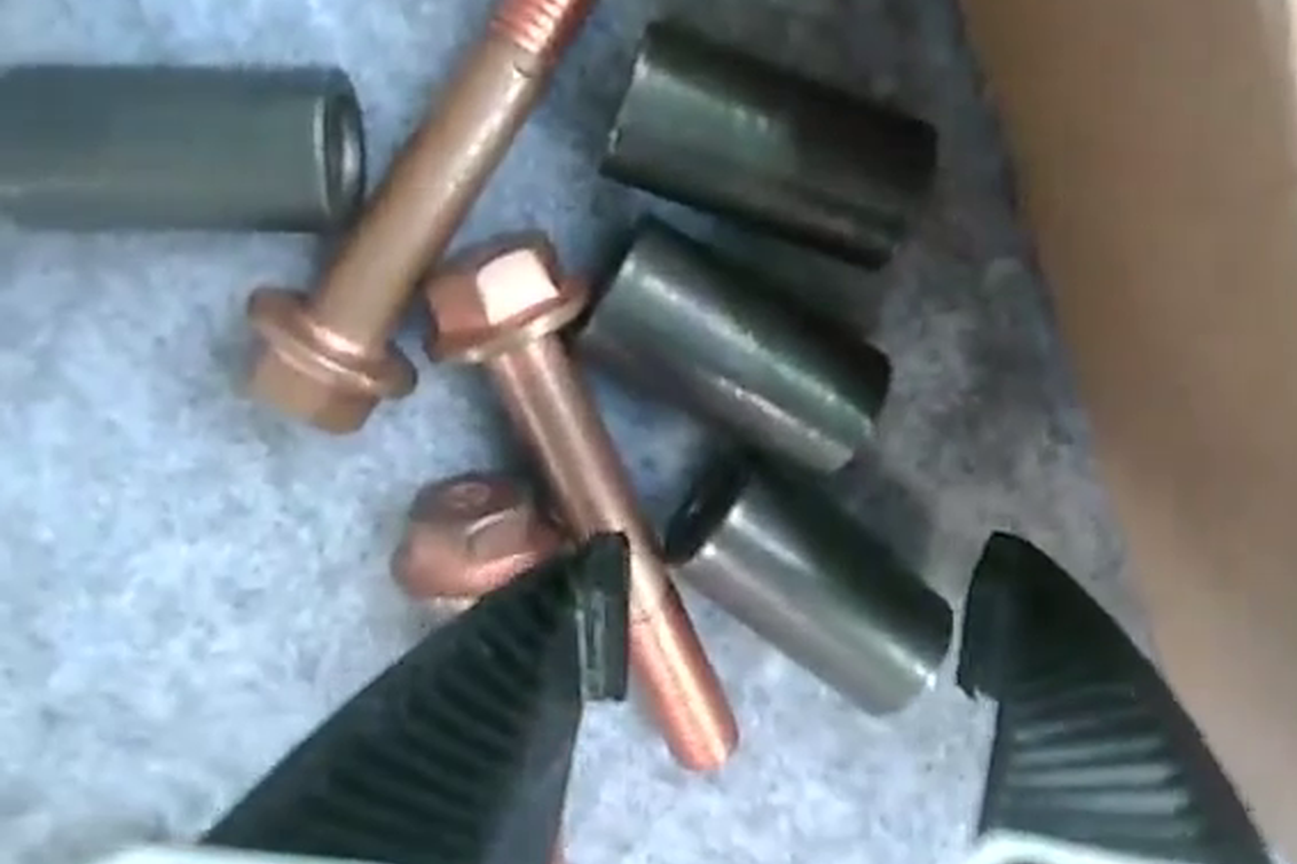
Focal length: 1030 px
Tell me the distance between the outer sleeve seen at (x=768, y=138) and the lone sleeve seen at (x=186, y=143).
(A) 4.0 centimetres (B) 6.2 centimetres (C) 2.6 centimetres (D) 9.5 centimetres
(B) 6.2 centimetres
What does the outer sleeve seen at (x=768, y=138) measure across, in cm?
1.8 centimetres.
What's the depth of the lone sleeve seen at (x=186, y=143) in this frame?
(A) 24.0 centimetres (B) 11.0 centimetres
(B) 11.0 centimetres
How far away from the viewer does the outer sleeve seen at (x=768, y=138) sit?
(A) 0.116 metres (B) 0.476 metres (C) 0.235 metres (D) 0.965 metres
(A) 0.116 metres
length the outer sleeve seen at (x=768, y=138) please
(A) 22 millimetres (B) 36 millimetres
(B) 36 millimetres
